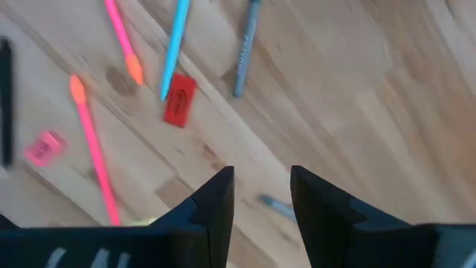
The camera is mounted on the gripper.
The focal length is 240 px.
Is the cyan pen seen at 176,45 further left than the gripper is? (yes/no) Yes.
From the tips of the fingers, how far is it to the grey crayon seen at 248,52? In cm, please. 12.5 cm.
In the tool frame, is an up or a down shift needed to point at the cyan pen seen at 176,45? Up.
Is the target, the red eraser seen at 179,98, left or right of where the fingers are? Left.
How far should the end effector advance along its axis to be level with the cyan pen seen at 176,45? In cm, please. 11.8 cm.
